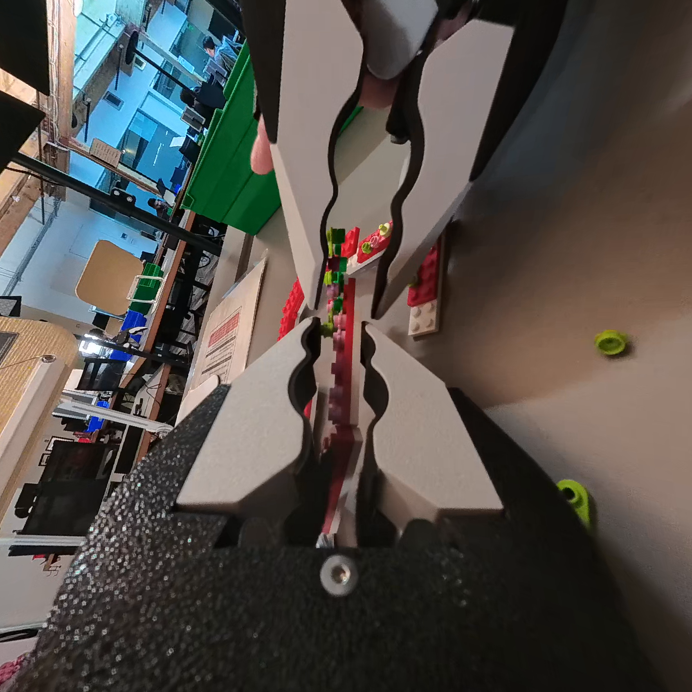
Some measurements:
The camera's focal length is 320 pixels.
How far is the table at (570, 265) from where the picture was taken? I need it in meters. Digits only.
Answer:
0.118
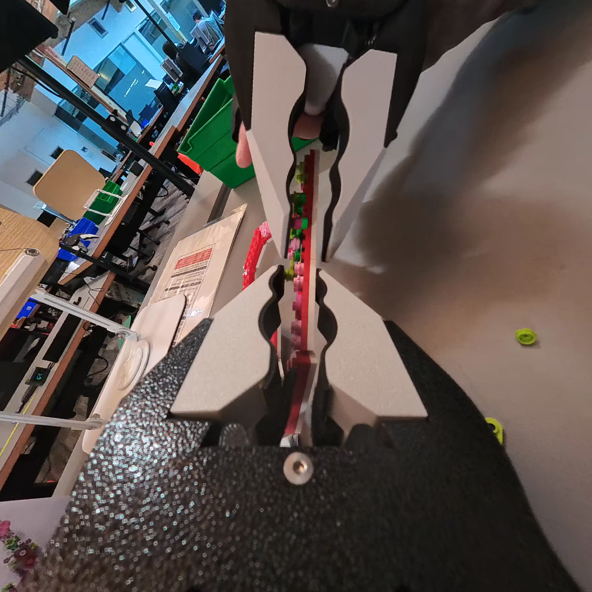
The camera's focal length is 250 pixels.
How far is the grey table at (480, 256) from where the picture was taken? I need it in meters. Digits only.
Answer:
0.153
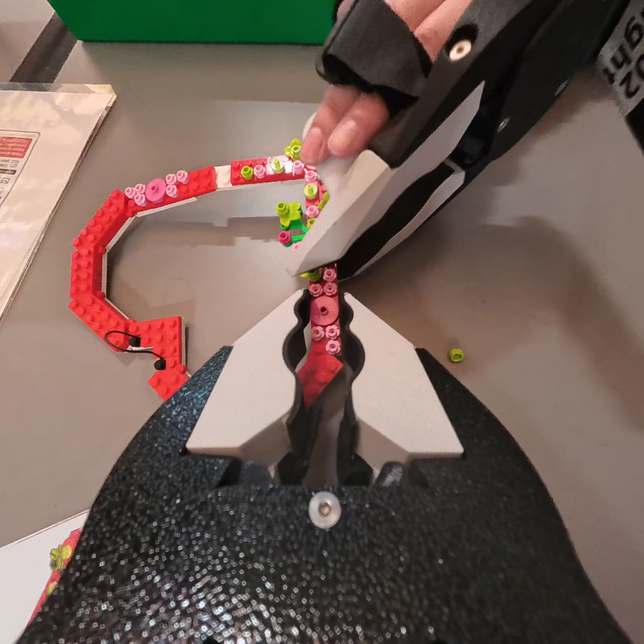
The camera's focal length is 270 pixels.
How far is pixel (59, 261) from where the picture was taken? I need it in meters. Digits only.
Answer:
0.193
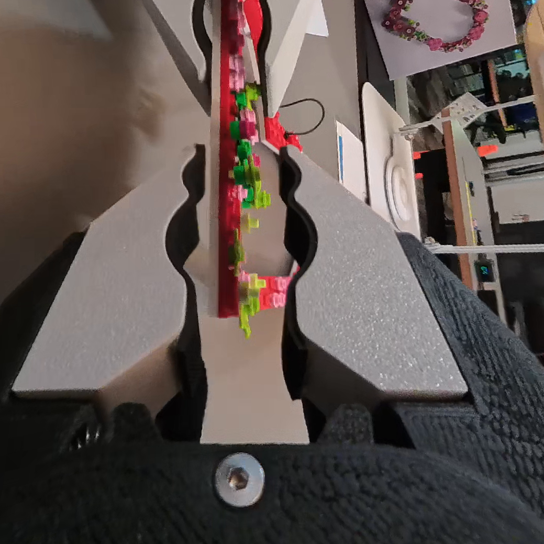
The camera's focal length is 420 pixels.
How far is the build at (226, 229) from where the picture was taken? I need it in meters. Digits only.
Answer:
0.139
